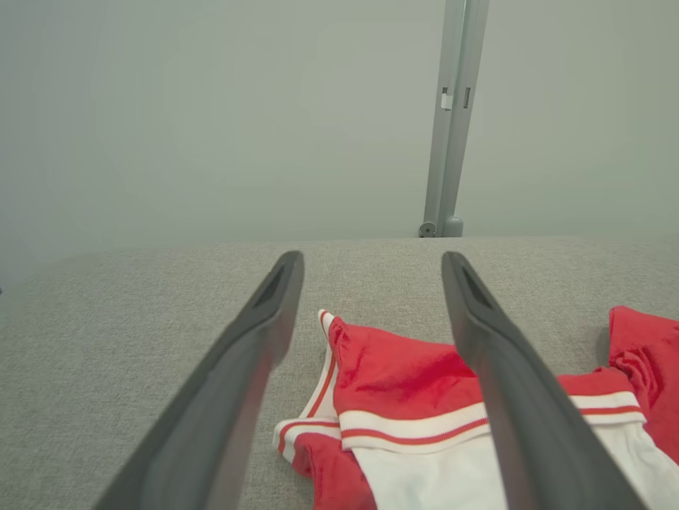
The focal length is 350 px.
Input: Range to the spot at pixel [593, 144]?
Output: 64cm
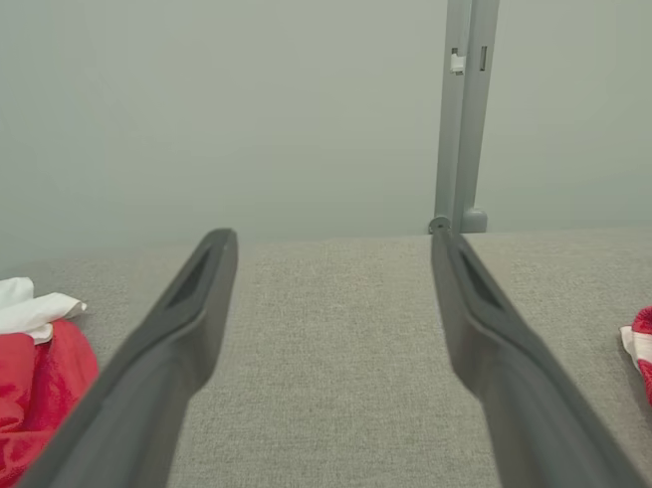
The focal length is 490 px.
Input: Range to the spot at pixel [246, 46]?
Output: 66cm
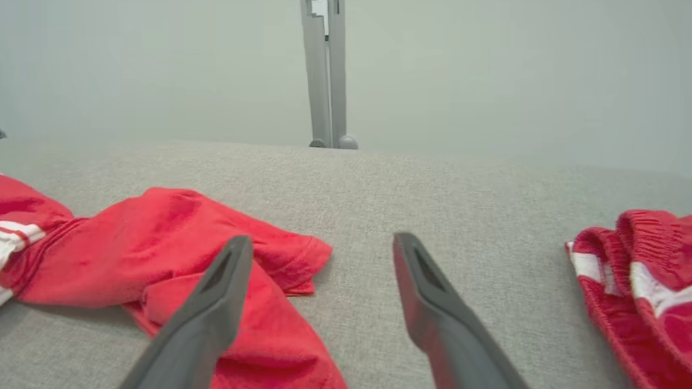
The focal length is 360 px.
Input: Range to the spot at pixel [25, 372]?
Output: 18cm
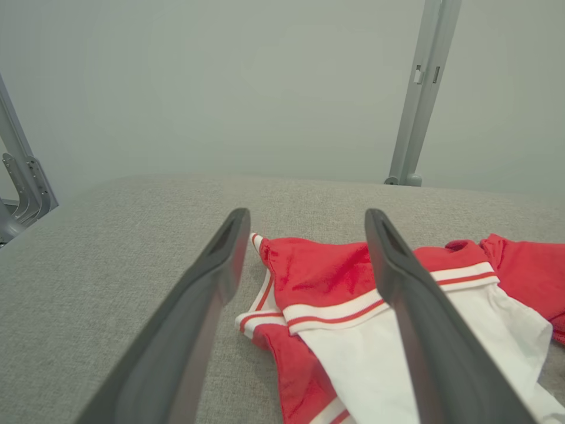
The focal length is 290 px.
Input: Range to the spot at pixel [326, 169]?
Output: 73cm
